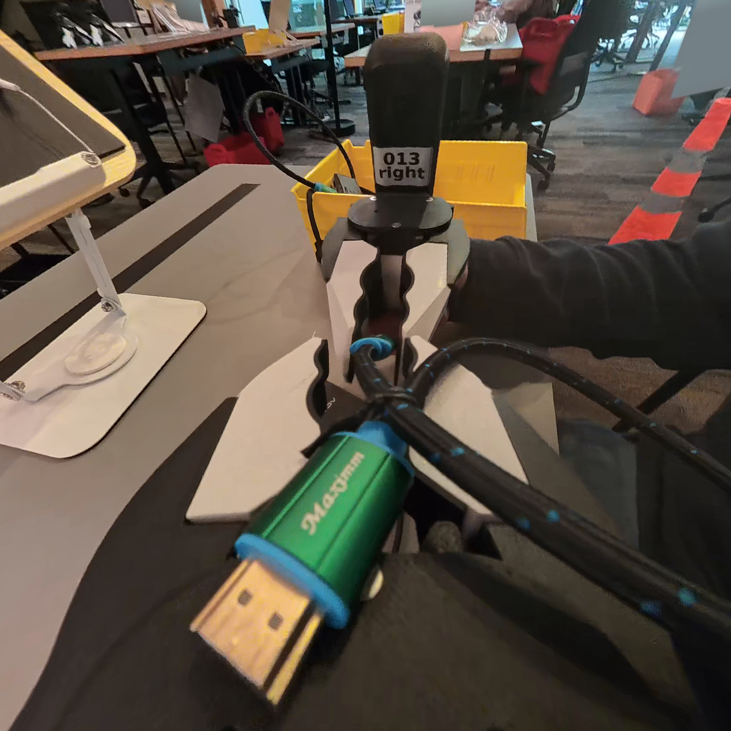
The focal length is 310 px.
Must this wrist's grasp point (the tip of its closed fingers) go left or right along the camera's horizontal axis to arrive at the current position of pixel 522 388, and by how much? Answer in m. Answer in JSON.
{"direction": "right", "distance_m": 0.153}

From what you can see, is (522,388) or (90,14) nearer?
(522,388)

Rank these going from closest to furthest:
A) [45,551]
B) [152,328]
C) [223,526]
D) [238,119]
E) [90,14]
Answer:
1. [223,526]
2. [45,551]
3. [152,328]
4. [90,14]
5. [238,119]

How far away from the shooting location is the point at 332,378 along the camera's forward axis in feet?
1.064

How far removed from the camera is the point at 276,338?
0.367m

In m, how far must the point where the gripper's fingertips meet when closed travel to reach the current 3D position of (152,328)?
0.367

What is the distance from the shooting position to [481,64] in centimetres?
131.3

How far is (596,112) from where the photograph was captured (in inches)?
129.43

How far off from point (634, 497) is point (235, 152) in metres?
2.950

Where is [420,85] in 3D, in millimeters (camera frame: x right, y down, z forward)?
(30, -151, 165)

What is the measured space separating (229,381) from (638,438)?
0.427m

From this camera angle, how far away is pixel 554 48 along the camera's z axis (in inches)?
65.06

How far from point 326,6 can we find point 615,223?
9.614 ft

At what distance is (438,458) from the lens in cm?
6.1

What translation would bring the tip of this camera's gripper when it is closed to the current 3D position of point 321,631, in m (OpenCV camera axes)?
(-0.006, 0.049, -0.099)

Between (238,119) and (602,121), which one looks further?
(602,121)

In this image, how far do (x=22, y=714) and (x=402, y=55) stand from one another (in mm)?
241

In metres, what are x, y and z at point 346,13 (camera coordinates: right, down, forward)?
(-0.284, -5.308, 4.630)

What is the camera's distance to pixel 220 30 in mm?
2023

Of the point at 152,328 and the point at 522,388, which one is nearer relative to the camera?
the point at 522,388

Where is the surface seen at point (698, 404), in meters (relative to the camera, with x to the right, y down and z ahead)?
(1.113, 0.130, 1.024)

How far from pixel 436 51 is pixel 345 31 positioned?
5.490 meters

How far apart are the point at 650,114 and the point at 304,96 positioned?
371.6cm

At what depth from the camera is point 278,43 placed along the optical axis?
2.784 meters

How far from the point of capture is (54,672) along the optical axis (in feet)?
0.142

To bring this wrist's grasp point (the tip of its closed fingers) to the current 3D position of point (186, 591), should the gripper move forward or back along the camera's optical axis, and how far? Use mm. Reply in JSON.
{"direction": "back", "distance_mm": 95}

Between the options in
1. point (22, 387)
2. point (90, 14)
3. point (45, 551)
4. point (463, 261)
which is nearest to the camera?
point (463, 261)
